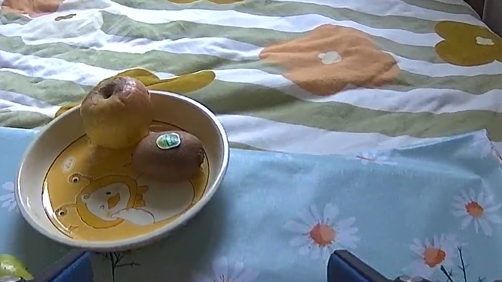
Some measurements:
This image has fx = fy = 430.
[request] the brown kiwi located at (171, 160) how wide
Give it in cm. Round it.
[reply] 4cm
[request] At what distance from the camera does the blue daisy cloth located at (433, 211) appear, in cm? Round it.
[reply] 35cm
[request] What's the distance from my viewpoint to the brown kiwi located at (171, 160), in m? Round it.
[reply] 0.37m
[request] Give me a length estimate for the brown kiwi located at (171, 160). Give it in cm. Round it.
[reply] 6cm
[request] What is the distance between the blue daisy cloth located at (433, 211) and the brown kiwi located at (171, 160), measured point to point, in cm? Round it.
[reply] 24cm
